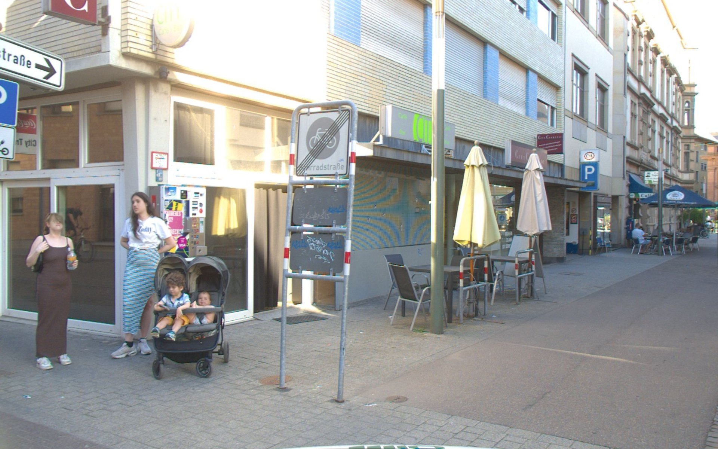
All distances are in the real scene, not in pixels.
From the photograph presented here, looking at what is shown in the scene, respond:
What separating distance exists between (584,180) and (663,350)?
1438cm

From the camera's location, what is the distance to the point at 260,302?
30.8ft

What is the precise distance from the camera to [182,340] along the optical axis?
6.16 metres

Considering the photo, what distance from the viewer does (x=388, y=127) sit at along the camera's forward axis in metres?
10.1

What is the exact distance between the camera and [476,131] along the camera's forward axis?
14.9m

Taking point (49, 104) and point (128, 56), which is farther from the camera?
point (49, 104)

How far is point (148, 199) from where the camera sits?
683 centimetres

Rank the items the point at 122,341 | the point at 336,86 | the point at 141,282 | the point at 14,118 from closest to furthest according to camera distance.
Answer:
the point at 14,118 → the point at 141,282 → the point at 122,341 → the point at 336,86

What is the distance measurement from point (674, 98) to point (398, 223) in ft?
147

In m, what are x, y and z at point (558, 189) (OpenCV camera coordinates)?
(6.92, -1.07, 21.57)

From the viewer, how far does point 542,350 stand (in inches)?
291

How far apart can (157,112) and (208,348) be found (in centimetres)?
293

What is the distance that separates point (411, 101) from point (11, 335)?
26.0 feet

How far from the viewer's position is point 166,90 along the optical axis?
7442 millimetres

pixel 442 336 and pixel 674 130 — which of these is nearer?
pixel 442 336

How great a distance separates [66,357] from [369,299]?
550cm

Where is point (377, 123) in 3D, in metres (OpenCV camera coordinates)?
(0.22, -1.71, 11.12)

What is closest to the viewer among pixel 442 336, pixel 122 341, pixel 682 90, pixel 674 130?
pixel 122 341

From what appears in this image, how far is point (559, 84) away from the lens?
20923 mm

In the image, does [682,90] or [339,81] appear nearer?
[339,81]

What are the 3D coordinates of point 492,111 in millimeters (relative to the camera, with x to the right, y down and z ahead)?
(3299, -2702, 15640)

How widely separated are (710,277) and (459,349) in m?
12.9

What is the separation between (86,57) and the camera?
7.51 metres
